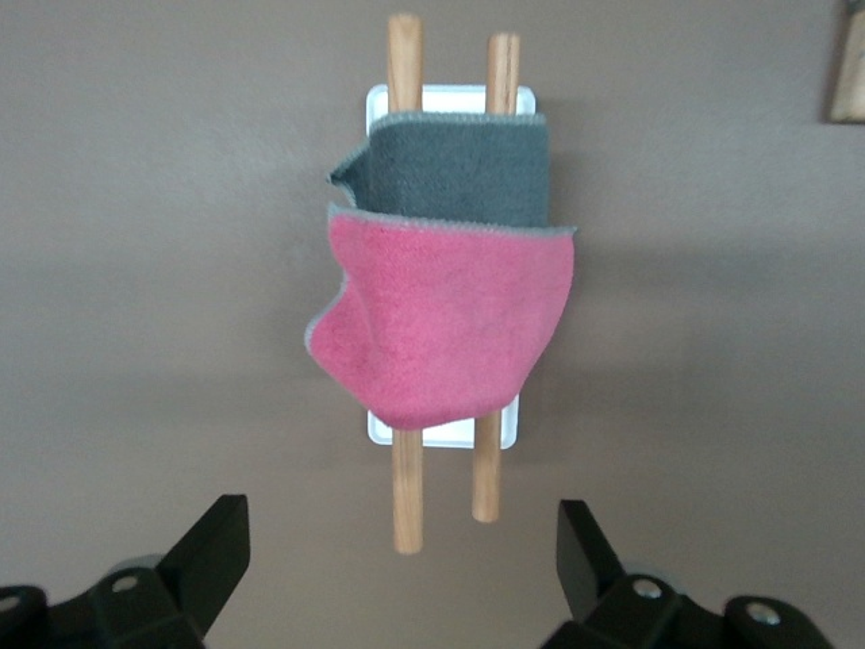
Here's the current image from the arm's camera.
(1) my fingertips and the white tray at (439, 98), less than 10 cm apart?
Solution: No
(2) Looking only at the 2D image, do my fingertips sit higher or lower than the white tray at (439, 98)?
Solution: Lower
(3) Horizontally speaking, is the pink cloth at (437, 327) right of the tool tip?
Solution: Yes
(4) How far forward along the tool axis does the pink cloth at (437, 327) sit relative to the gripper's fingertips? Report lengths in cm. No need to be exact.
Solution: 7 cm
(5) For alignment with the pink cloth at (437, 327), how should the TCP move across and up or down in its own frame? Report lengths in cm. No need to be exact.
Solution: Right: 1 cm, then up: 6 cm
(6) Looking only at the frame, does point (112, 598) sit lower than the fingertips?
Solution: Yes
